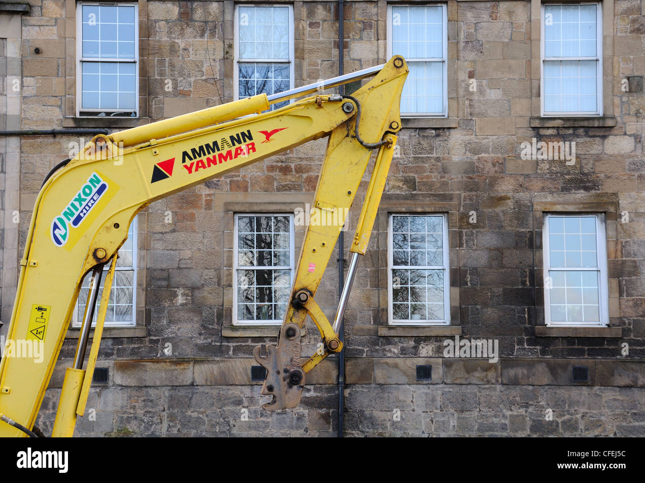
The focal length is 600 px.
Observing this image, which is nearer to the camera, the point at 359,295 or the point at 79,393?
the point at 79,393

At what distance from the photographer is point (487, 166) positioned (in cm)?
1025

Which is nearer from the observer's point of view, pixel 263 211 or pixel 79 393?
pixel 79 393

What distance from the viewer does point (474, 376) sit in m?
9.90

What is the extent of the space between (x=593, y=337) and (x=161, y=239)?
24.2ft

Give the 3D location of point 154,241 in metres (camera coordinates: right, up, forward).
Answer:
(-2.80, 0.00, 10.06)

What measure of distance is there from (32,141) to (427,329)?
7265 mm

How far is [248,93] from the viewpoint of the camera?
414 inches

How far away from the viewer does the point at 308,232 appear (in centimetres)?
569

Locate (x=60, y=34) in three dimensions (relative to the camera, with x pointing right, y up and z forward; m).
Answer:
(-4.43, 3.49, 10.17)

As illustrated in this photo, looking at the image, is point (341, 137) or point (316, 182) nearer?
point (341, 137)

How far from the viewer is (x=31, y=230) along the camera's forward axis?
5.17 metres

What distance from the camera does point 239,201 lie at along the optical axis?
10153 mm

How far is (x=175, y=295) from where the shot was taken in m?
9.99

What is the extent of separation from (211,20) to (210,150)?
562 centimetres

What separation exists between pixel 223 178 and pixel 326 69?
256cm

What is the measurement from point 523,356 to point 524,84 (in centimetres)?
459

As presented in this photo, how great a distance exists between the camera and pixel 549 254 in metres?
10.4

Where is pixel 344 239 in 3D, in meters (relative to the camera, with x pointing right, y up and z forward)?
(0.36, 0.03, 10.09)

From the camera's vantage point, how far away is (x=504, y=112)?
10.3 m

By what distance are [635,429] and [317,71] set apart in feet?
26.0
